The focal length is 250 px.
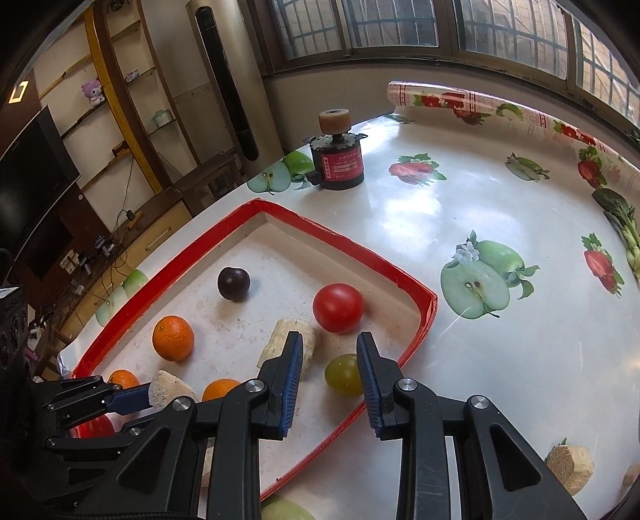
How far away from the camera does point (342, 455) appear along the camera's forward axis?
4.54 inches

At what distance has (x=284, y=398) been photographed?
75mm

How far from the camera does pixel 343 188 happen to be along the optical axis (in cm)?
27.6

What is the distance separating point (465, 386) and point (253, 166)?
1998 millimetres

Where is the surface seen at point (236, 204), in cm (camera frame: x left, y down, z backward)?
(10.8, -8.5, -27.5)

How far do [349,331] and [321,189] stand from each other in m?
0.19

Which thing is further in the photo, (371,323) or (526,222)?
(526,222)

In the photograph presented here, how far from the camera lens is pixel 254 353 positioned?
0.17 meters

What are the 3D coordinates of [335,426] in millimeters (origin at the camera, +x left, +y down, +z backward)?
(-5, 89, -126)

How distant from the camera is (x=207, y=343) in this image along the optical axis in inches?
6.93

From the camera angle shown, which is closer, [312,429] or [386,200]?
[312,429]

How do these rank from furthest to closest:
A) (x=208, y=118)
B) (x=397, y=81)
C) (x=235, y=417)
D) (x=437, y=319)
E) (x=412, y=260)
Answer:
(x=208, y=118)
(x=397, y=81)
(x=412, y=260)
(x=437, y=319)
(x=235, y=417)

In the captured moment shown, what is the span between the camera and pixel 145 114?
1133mm

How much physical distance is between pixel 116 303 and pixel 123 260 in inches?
58.44

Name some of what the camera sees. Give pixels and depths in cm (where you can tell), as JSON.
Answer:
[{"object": "tan chunk", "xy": [568, 464]}, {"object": "green fruit", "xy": [344, 374], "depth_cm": 12.9}, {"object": "red tomato", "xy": [338, 308], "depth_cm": 14.8}, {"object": "red-rimmed tray", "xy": [424, 316]}]

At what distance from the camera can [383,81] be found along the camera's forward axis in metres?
1.02

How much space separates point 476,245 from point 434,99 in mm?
294

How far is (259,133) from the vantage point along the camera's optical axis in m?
1.58
